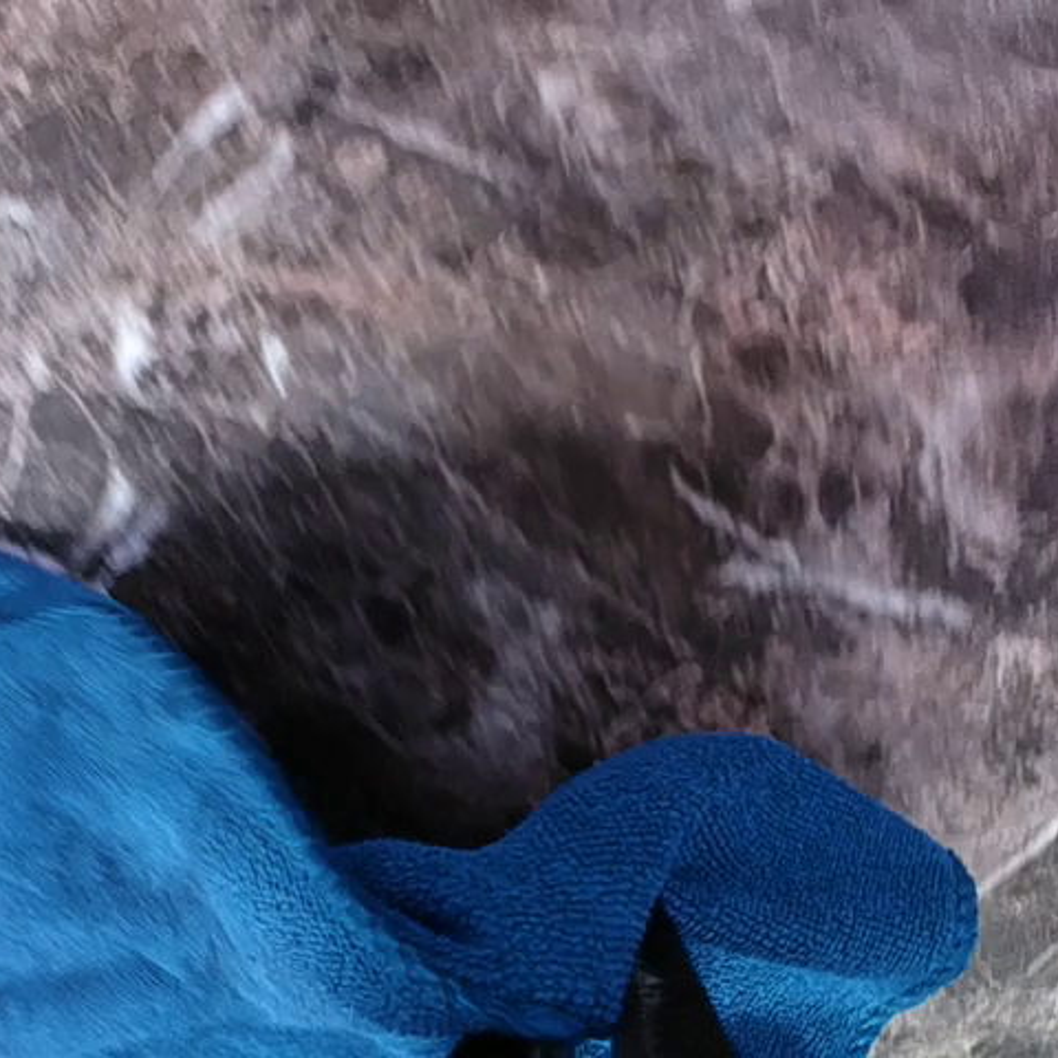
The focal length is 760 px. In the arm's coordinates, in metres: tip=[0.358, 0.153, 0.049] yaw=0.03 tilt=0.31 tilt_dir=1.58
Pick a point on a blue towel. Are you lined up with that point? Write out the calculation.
Blue towel: pixel (122, 891)
Going straight down, the gripper lands at: (593, 913)
Error right in the picture ≈ -0.097 m
Error up in the picture ≈ -0.025 m (as if seen from straight overhead; perspective puts the point's pixel above the landing spot)
Picture right, in the arm's axes = (cos(yaw), sin(yaw)) = (cos(0.03), sin(0.03)) = (1.000, 0.030)
Picture up, in the arm's axes = (-sin(yaw), cos(yaw)) = (-0.030, 1.000)
Move = error right × picture right + error up × picture up = -0.097 × (1.000, 0.030) + (-0.025) × (-0.030, 1.000) = (-0.096, -0.028) m
Goal = tip + move = (0.358, 0.153) + (-0.096, -0.028) = (0.262, 0.125) m
Length of the move = √((-0.096)² + (-0.028)²) = 0.100 m
Lined up (within 0.02 m)? 0.100 ≥ 0.02, so no
